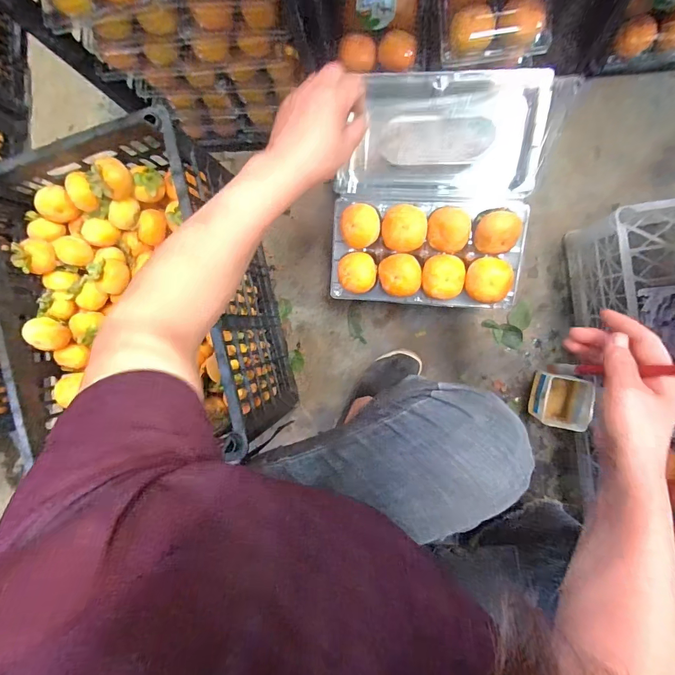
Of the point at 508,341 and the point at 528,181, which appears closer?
the point at 528,181

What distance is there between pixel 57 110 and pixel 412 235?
33.88 inches

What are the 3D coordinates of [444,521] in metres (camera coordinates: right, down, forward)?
(0.095, 0.164, 0.331)

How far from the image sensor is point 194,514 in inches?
7.15

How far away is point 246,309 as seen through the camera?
0.662m

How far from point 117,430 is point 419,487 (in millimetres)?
240

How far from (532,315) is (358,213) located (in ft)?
1.371

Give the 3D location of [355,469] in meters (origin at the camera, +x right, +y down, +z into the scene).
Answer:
(0.018, 0.129, 0.364)

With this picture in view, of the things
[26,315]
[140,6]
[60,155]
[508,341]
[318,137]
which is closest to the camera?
[318,137]

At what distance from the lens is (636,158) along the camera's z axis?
0.665 meters

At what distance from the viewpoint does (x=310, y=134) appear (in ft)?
1.114

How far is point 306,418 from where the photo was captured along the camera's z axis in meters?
0.771

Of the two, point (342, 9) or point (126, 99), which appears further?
point (126, 99)

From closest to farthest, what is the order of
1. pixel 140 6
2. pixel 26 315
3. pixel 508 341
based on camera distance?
1. pixel 140 6
2. pixel 26 315
3. pixel 508 341

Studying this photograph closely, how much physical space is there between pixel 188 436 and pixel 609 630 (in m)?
0.356

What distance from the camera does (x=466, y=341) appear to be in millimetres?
734

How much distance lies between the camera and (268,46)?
53.9 centimetres

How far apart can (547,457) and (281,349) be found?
22.58 inches

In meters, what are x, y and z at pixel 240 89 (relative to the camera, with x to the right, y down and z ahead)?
(-0.159, -0.406, 0.610)

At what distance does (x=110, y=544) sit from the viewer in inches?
6.21

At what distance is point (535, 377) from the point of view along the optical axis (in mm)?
713

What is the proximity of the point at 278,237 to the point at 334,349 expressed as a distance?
0.265m

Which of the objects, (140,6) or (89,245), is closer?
(140,6)
